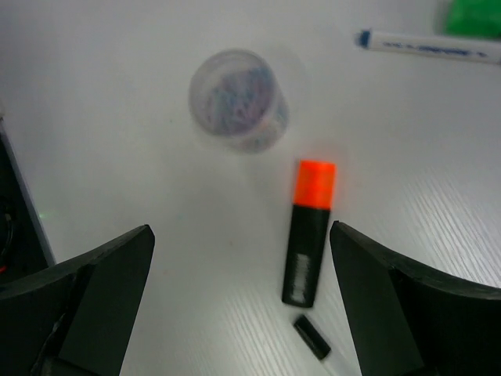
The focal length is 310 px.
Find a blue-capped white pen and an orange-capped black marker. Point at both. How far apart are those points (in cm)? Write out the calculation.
Blue-capped white pen: at (448, 47), depth ≈ 20.6 cm
Orange-capped black marker: at (315, 182), depth ≈ 21.4 cm
Gap across the image ≈ 12.6 cm
Depth gap = 21.4 - 20.6 = 0.8 cm
Straight-line distance = √(gap across the image² + depth gap²) = √(12.6² + 0.8²) = 12.6 cm
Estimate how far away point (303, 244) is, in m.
0.214
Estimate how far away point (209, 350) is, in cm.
23.7
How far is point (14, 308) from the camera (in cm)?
6.3
